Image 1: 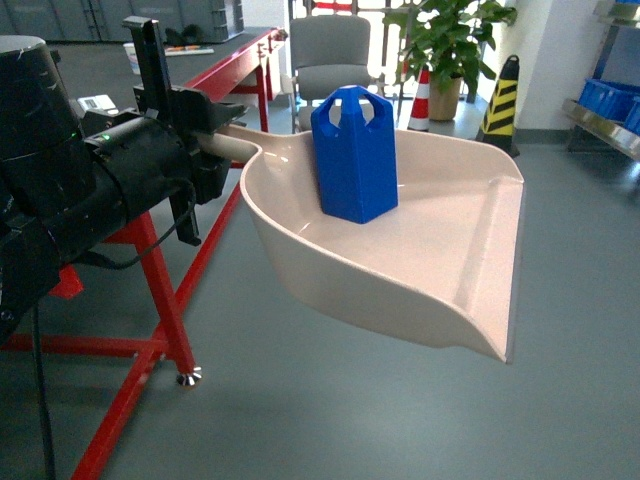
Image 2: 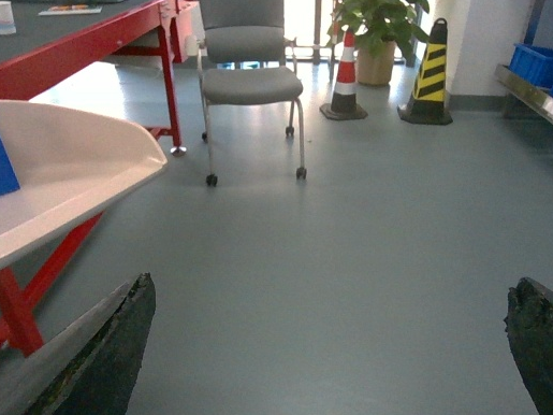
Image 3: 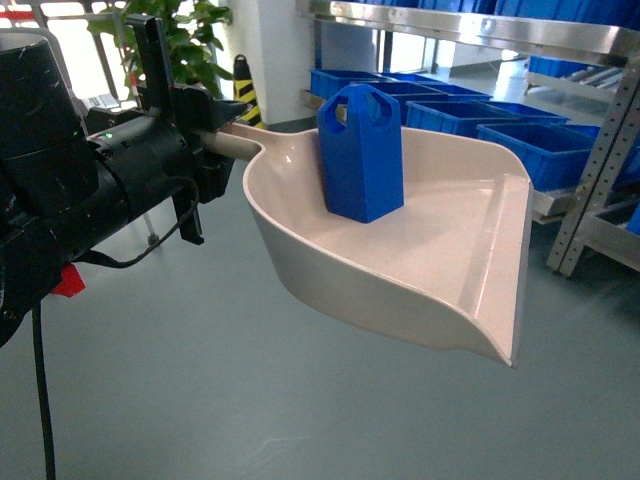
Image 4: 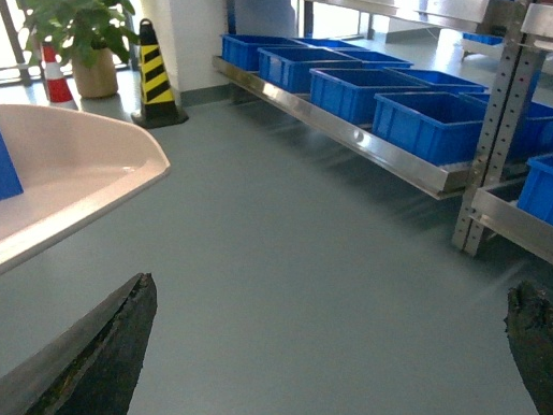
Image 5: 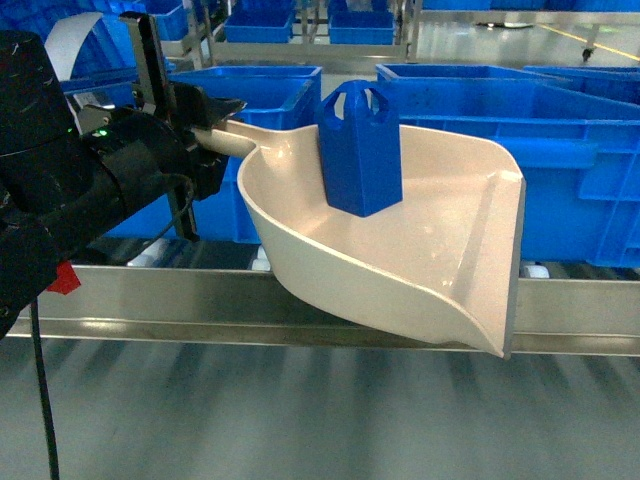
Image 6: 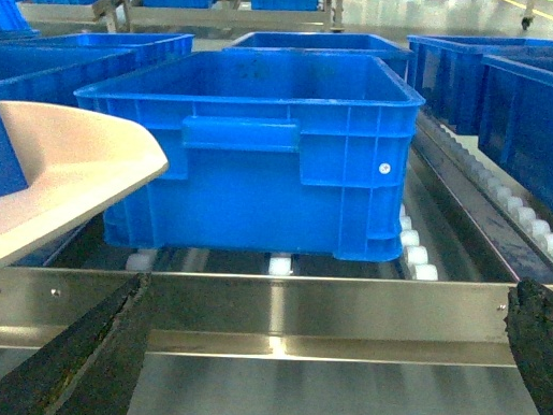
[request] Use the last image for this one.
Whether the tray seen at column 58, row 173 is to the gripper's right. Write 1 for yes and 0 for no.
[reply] 0
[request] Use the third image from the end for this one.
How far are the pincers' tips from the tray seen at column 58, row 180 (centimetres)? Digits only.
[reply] 27.7
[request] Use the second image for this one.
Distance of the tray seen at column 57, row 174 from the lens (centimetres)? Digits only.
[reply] 31.8
